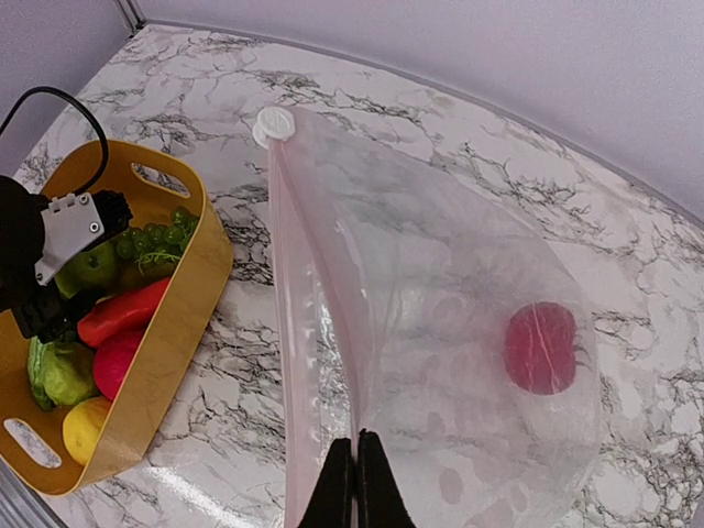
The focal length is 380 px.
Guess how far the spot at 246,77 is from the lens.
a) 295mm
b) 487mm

b

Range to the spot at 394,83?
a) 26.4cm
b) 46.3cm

b

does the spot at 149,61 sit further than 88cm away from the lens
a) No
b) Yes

a

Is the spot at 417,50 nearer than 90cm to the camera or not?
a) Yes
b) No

a

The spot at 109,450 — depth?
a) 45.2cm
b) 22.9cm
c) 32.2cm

b

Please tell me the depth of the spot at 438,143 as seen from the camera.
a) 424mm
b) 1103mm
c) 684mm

a

